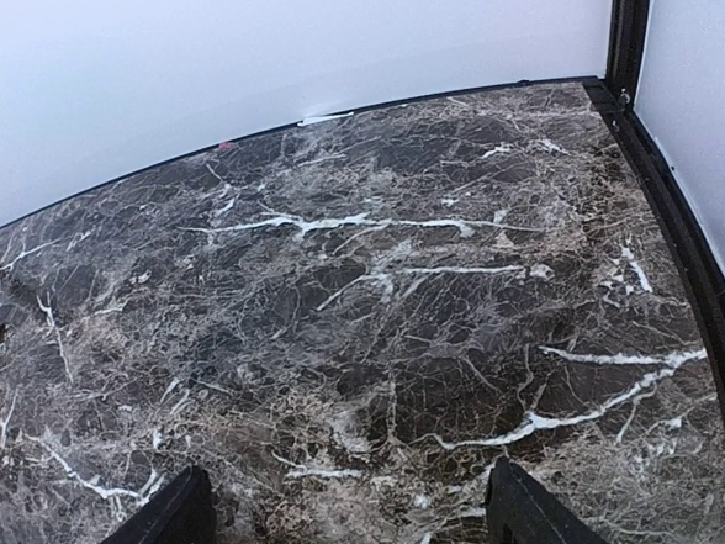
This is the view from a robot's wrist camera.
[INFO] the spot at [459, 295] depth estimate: 279 mm
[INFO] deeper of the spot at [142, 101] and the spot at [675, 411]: the spot at [142, 101]
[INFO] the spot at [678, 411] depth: 196 mm
